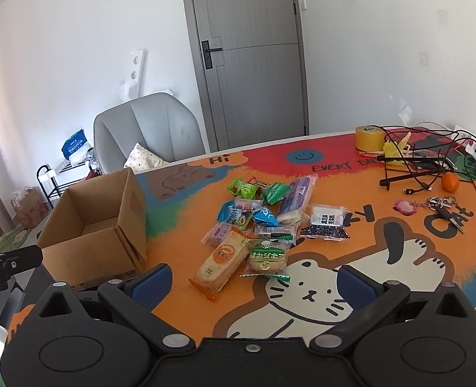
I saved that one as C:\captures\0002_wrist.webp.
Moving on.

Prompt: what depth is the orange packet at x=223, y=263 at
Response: Looks like 31.8 centimetres.

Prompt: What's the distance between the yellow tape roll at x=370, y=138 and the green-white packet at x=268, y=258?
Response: Straight line: 44.4 centimetres.

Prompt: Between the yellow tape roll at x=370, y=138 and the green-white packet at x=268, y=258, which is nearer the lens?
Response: The green-white packet.

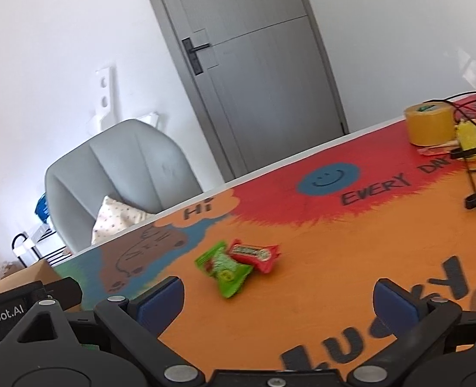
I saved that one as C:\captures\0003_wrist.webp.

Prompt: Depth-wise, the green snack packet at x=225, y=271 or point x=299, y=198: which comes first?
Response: The green snack packet at x=225, y=271 is the nearer one.

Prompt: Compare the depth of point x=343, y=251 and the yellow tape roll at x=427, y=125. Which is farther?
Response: The yellow tape roll at x=427, y=125 is the more distant one.

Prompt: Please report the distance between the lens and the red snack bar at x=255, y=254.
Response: About 33.4 centimetres from the camera.

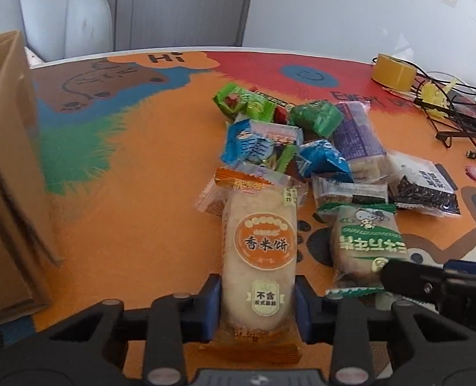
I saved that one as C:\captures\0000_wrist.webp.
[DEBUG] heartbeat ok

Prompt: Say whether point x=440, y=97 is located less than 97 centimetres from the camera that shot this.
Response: Yes

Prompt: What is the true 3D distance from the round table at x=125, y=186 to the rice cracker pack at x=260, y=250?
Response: It comes to 12.2 centimetres.

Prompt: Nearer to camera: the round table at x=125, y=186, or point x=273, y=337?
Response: The closer one is point x=273, y=337.

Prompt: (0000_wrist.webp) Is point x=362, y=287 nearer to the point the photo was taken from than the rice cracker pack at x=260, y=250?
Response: No

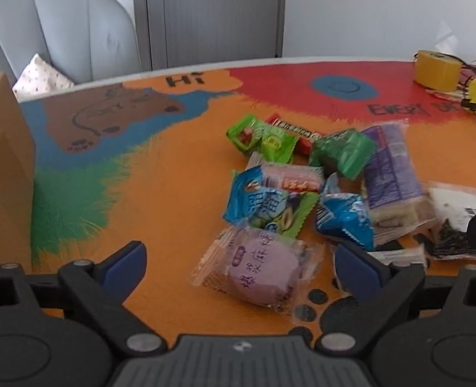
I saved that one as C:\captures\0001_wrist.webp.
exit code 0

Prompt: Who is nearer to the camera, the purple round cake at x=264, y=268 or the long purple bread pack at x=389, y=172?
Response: The purple round cake is nearer the lens.

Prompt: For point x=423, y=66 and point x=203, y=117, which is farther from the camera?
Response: Point x=423, y=66, it's more distant.

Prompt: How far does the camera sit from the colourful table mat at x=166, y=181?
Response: Approximately 26.2 centimetres.

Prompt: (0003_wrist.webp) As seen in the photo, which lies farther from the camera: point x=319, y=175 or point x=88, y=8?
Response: point x=88, y=8

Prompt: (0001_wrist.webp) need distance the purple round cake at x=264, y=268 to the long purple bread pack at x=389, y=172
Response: roughly 12.2 centimetres

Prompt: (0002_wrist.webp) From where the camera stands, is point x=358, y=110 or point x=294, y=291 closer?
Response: Point x=294, y=291 is closer.

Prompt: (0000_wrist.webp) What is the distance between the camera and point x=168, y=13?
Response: Roughly 163.1 centimetres from the viewpoint.

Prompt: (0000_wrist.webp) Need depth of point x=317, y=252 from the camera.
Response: It's about 19.9 centimetres away.

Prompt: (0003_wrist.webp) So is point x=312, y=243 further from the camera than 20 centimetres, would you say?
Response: Yes

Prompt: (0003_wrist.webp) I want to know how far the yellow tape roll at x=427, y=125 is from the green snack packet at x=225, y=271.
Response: 34.6 centimetres

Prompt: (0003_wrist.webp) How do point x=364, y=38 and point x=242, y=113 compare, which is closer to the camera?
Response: That's point x=364, y=38.

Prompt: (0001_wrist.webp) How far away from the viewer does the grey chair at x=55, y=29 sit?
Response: About 69.3 centimetres.

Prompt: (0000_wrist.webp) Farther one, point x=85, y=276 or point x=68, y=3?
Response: I think point x=68, y=3.

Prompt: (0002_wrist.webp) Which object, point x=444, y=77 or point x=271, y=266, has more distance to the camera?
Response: Point x=444, y=77, by depth.

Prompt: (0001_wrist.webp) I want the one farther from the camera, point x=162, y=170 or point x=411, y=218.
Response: It's point x=162, y=170.

